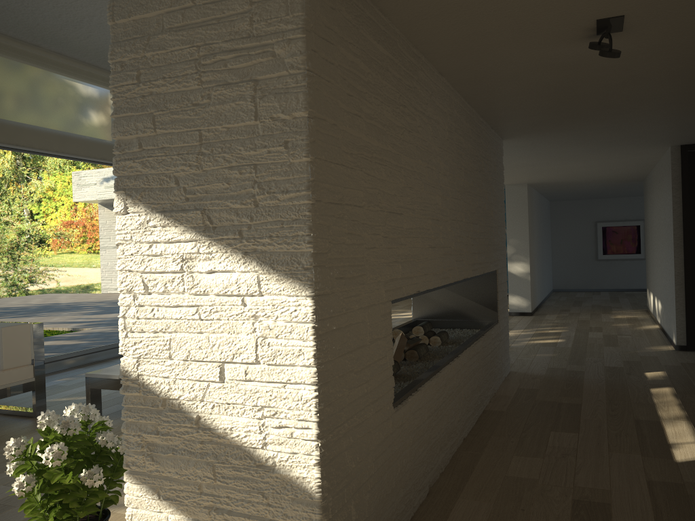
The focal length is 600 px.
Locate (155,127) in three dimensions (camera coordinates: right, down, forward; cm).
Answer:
(-59, -38, 184)

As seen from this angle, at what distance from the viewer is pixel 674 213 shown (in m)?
5.72

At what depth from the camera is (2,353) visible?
152 inches

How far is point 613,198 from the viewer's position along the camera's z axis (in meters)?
12.5

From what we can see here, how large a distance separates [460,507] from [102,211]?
5132mm

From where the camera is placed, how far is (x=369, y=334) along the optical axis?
2.01m

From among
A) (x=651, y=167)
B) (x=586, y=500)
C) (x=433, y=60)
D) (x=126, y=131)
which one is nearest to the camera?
(x=126, y=131)

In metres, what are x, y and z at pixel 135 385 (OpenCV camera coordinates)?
(-0.66, 0.42, 1.88)

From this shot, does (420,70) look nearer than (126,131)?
No

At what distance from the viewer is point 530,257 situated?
895 centimetres

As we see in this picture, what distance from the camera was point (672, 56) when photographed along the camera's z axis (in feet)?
9.51

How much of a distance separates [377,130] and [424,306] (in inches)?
114

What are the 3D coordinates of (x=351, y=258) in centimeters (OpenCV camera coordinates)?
(1, 2, 190)

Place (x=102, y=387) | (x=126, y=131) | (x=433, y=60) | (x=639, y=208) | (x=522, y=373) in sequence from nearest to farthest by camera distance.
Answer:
(x=126, y=131) < (x=433, y=60) < (x=102, y=387) < (x=522, y=373) < (x=639, y=208)

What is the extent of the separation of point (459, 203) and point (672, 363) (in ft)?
10.1

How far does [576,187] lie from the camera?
9814 millimetres

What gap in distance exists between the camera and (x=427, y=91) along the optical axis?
2.80m

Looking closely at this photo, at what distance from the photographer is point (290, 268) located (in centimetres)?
167

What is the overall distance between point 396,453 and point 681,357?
424cm

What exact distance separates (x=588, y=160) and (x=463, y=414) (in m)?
4.24

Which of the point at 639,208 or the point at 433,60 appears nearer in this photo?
the point at 433,60

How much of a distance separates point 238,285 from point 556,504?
1.68 meters

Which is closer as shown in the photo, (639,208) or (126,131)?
(126,131)
